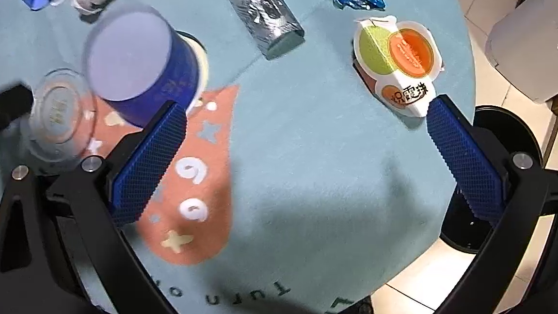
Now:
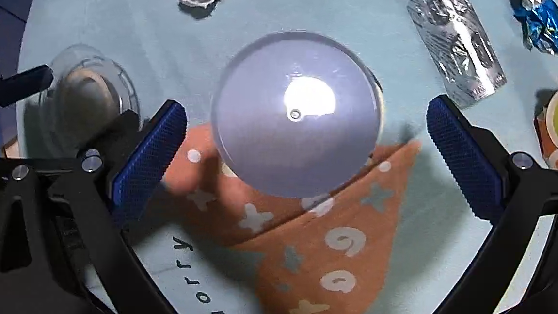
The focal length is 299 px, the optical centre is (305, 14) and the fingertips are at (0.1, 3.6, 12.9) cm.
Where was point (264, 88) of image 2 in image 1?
[111, 42]
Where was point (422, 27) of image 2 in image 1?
[233, 4]
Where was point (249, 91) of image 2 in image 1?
[103, 49]
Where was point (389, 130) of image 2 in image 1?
[212, 78]
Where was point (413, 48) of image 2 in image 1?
[231, 20]
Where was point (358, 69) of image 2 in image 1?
[163, 23]
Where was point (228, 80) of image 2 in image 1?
[93, 46]
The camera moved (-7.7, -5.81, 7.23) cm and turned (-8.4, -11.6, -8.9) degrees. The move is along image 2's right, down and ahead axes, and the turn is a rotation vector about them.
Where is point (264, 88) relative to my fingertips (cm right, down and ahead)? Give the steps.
Same point in image 1: (111, 42)
Lens distortion: noticeable, but triangulation still works here
Without the rotation = (111, 42) rotated by (8.4, 11.6, 8.9) degrees = (189, -26)
Shift in y = -26 - 88 = -114 px
Pixels from centre = -26 - 14 = -40 px
Depth = (focal length * move down - pixels from centre * move ahead) / shift = (299 * (-5.81) - (-40) * 7.23) / (-114) = (-1737.19 - (-289.2)) / (-114) = -1447.99 / (-114) = 12.7 cm
Right of the camera = (x - centre x) * depth / focal length = (264 - 305) * 12.7 / 299 = -1.7 cm
Down from the camera = (y - centre y) * depth / focal length = (88 - 14) * 12.7 / 299 = 3.1 cm
Offset = (right, down, depth) - fingertips = (-1.7, 3.1, 12.7) - (0.1, 3.6, 12.9) = (-1.8, -0.5, -0.2) cm
Would the fingertips close on that exact spot? yes
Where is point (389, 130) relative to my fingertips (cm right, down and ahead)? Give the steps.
Same point in image 1: (212, 78)
Lens distortion: too large to triangulate
Estimated depth: about 15.7 cm
Right of the camera: about 4.8 cm
Down from the camera: about 6.6 cm
Offset = (right, down, depth) - fingertips = (4.8, 6.6, 15.7) - (0.1, 3.6, 12.9) = (4.7, 3.0, 2.8) cm
Would the fingertips close on that exact spot? no
